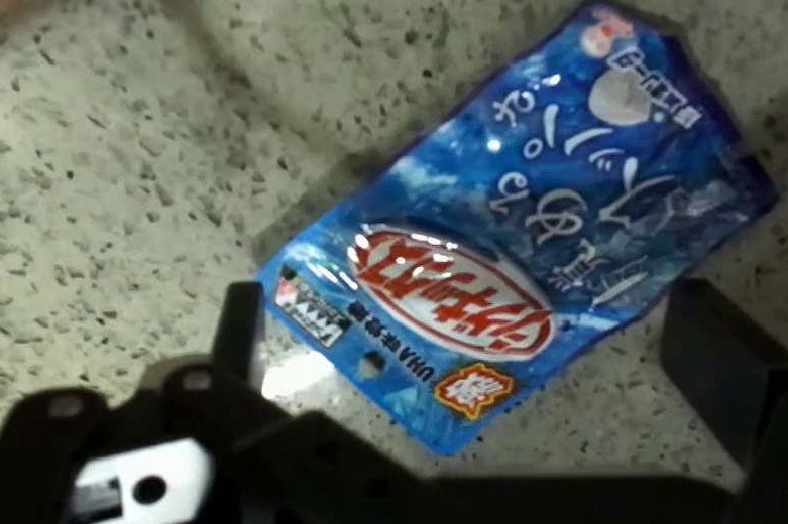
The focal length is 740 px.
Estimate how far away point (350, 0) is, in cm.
17.4
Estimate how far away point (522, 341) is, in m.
0.20
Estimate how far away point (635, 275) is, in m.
0.20
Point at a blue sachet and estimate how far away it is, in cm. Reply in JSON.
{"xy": [535, 219], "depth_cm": 18.9}
